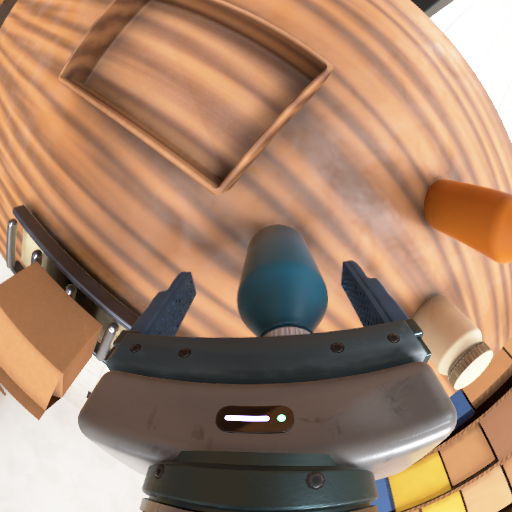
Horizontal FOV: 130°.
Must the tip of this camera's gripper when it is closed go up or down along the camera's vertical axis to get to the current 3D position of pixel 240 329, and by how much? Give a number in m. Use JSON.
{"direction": "down", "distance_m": 0.068}

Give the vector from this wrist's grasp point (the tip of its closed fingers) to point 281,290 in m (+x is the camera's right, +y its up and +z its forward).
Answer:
(0.005, 0.000, -0.053)

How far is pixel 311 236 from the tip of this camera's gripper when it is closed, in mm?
70

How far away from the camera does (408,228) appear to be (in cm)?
19.5

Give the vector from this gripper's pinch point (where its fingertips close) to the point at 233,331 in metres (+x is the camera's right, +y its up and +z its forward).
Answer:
(-0.034, -0.071, 0.088)

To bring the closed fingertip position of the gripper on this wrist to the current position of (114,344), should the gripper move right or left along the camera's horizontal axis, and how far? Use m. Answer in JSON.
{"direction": "left", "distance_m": 0.074}

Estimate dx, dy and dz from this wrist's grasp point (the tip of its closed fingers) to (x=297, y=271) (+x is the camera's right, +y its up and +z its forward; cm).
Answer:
(1.4, 0.8, -4.6)

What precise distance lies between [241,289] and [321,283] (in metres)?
0.04

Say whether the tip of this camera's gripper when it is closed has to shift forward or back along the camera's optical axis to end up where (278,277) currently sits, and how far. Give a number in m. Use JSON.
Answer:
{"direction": "back", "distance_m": 0.048}

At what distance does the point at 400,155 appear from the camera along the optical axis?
0.554ft

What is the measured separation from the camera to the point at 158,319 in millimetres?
109

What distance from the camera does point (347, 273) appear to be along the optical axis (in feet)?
0.47

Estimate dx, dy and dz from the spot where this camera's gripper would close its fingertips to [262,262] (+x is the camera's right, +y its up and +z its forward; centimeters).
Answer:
(-0.4, 1.3, -3.5)

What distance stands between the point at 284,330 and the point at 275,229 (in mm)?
106

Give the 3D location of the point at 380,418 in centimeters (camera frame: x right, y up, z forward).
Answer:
(3.0, -3.9, 3.8)

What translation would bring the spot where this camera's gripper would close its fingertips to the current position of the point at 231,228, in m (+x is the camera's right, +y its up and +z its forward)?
(-0.031, 0.042, 0.043)

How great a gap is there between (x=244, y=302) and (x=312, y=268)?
0.139ft

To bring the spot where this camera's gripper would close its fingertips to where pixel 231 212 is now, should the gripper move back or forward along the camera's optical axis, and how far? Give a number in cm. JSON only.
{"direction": "forward", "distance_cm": 3.7}

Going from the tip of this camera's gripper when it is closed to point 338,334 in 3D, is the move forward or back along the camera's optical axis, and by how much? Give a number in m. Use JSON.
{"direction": "back", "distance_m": 0.092}

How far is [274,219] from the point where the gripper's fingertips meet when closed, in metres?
0.06
